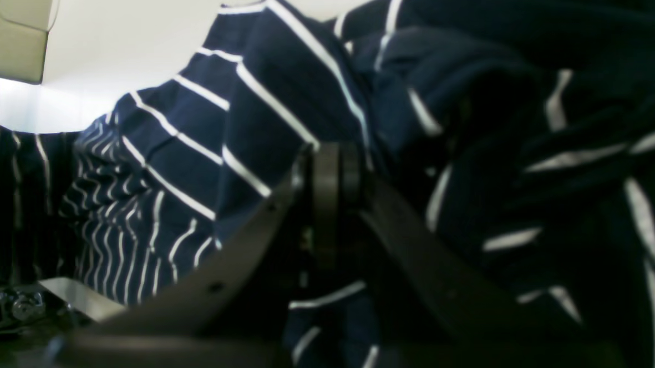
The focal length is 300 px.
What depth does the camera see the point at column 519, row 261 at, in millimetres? 88mm or so.
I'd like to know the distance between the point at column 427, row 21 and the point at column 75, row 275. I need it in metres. They're about 0.437m apart.
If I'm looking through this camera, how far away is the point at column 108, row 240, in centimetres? Estimated at 27.9cm.
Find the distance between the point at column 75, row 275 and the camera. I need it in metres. Approximately 0.350m.
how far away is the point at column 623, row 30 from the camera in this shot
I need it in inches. 2.7in, roughly.
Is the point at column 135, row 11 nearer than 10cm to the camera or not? nope
